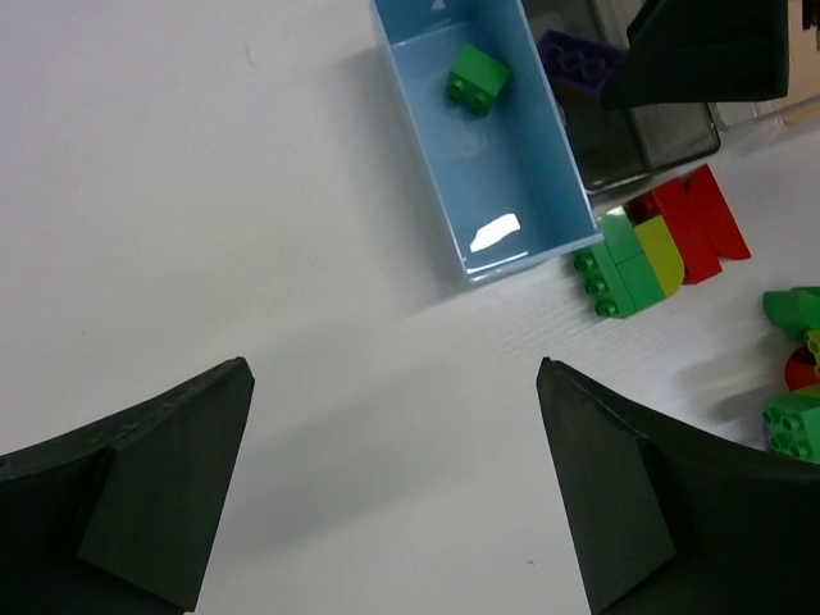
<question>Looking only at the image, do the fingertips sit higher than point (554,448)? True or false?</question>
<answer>True.</answer>
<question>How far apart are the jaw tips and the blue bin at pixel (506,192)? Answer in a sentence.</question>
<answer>From the fingertips, the distance to the blue bin comes to 21.0 centimeters.</answer>
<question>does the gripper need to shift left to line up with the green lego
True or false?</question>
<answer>false</answer>
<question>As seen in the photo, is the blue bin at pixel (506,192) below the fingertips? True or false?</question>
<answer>False.</answer>
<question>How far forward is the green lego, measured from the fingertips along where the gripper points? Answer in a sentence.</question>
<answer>Ignoring sideways offset, the green lego is ahead of the fingertips along the approach axis by 20.8 centimeters.</answer>
